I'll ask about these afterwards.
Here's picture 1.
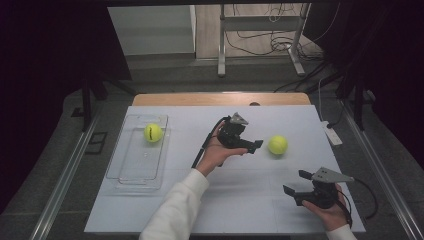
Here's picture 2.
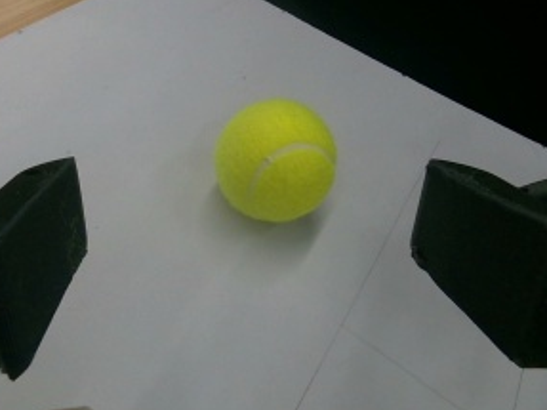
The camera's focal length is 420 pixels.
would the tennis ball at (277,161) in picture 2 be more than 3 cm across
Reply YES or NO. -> YES
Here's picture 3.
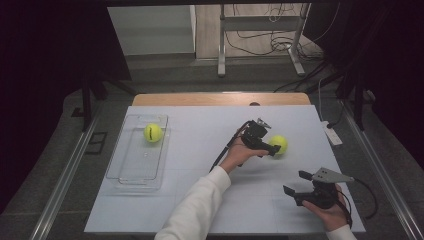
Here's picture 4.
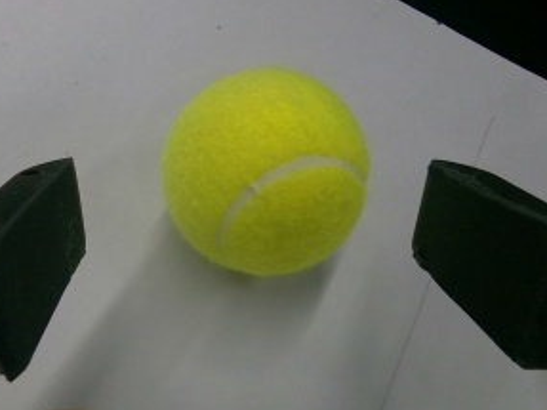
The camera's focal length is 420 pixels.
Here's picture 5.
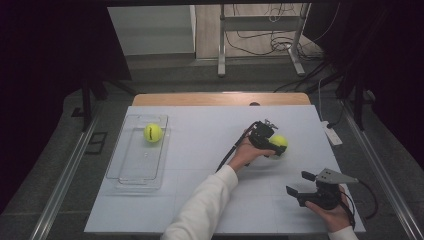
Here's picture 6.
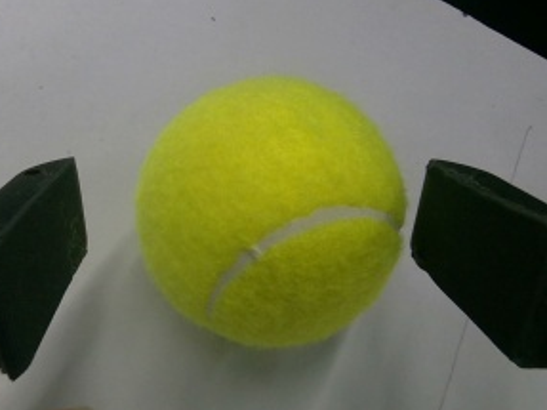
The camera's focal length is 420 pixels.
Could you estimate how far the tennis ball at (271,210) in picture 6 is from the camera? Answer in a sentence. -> The tennis ball at (271,210) in picture 6 sits about 7.7 cm away.
